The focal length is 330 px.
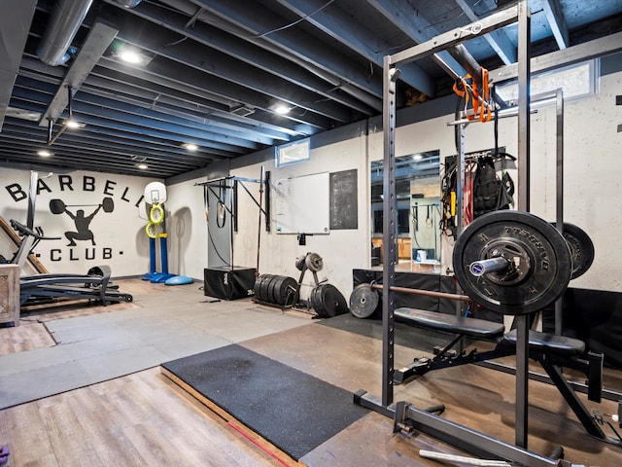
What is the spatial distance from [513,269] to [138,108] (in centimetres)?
483

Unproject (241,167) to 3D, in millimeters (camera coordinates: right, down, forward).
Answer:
(-1486, -1403, 7066)

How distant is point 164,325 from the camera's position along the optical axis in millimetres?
4414

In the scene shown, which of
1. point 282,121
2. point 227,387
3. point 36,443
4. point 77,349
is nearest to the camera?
point 36,443

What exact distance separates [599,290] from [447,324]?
5.68 feet

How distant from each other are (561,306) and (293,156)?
4.52 metres

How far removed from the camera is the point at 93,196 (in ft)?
27.7

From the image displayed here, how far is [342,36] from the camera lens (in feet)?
9.43

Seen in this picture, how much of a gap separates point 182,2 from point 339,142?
309 cm

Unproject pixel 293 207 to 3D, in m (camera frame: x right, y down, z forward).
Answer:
(-0.30, -0.46, 5.88)

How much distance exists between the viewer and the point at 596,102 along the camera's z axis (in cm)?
303

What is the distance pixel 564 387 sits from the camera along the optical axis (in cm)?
187

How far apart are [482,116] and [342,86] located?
2.02 meters

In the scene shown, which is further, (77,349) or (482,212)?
(77,349)

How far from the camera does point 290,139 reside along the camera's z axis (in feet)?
19.7

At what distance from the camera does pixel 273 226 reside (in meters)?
6.29

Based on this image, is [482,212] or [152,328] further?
[152,328]

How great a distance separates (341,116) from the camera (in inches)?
194

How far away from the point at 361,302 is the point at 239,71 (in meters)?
3.24

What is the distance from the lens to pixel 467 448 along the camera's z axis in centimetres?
176

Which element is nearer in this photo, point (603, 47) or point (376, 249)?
point (603, 47)

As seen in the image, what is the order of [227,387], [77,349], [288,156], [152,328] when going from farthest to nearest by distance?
[288,156] > [152,328] > [77,349] > [227,387]

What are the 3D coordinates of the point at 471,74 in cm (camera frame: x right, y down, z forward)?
(101, -100, 207)
